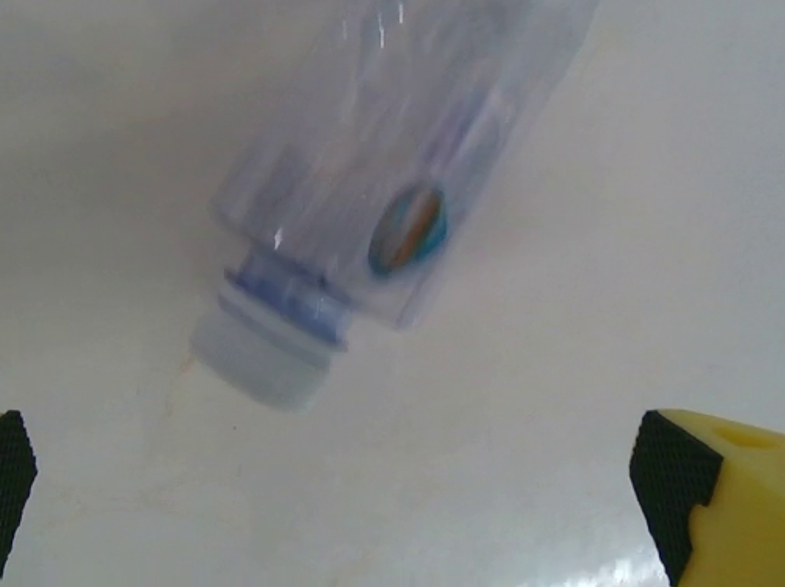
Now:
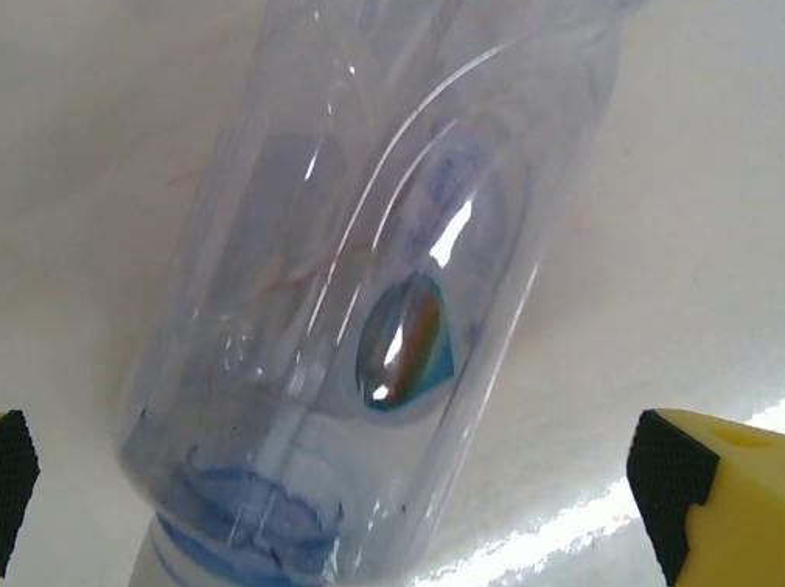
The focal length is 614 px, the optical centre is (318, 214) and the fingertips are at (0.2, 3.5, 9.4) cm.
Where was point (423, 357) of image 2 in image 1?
[422, 241]
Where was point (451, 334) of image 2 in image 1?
[447, 220]
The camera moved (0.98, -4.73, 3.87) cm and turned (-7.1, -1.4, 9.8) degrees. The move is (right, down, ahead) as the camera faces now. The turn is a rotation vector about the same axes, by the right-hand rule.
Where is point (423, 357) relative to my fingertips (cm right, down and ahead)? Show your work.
Same point in image 1: (422, 241)
Lens distortion: small
With the camera's turn undone = (422, 241) rotated by (7.1, 1.4, -9.8) degrees = (434, 146)
Disparity in y = 146 − 357 = -211 px
Pixels from centre = 146 − 214 = -68 px
Depth = (focal length × move down − pixels from centre × move ahead) / disparity = (614 × (-4.73) − (-68) × 3.87) / (-211) = (-2904.22 − (-263.16)) / (-211) = -2641.06 / (-211) = 12.5 cm
Right of the camera = (x − centre x) × depth / focal length = (423 − 318) × 12.5 / 614 = 2.1 cm
Down from the camera = (y − centre y) × depth / focal length = (357 − 214) × 12.5 / 614 = 2.9 cm
From the fingertips = (right, down, depth) − fingertips = (2.1, 2.9, 12.5) − (0.2, 3.5, 9.4) = (1.9, -0.6, 3.1) cm
Between the fingers? no
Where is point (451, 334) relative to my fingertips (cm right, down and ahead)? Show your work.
Same point in image 1: (447, 220)
Lens distortion: small
With the camera's turn undone = (447, 220) rotated by (7.1, 1.4, -9.8) degrees = (456, 120)
Disparity in y = 120 − 334 = -214 px
Pixels from centre = 120 − 214 = -94 px
Depth = (focal length × move down − pixels from centre × move ahead) / disparity = (614 × (-4.73) − (-94) × 3.87) / (-214) = (-2904.22 − (-363.78)) / (-214) = -2540.44 / (-214) = 11.9 cm
Right of the camera = (x − centre x) × depth / focal length = (451 − 318) × 11.9 / 614 = 2.6 cm
Down from the camera = (y − centre y) × depth / focal length = (334 − 214) × 11.9 / 614 = 2.3 cm
From the fingertips = (right, down, depth) − fingertips = (2.6, 2.3, 11.9) − (0.2, 3.5, 9.4) = (2.4, -1.2, 2.5) cm
Between the fingers? no
